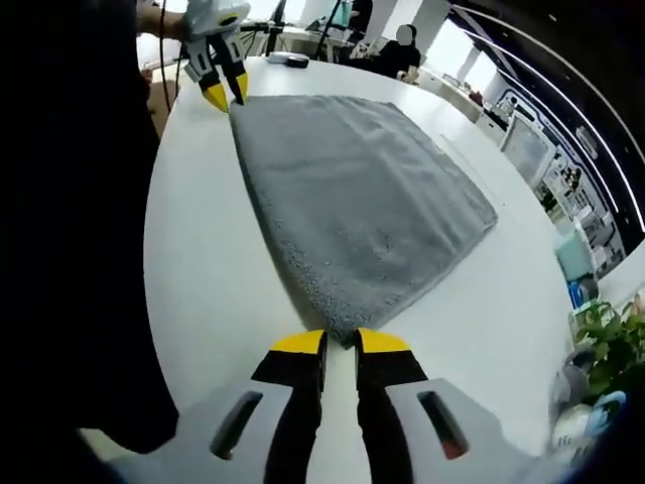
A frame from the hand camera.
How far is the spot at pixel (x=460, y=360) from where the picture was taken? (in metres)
0.147 m
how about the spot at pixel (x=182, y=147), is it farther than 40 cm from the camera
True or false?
false
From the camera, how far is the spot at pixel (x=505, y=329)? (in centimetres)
18.2 cm
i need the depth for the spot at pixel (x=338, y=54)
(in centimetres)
158.8 cm
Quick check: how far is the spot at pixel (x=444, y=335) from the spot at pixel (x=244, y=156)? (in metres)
0.261 m
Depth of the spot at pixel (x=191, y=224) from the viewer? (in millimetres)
146 mm
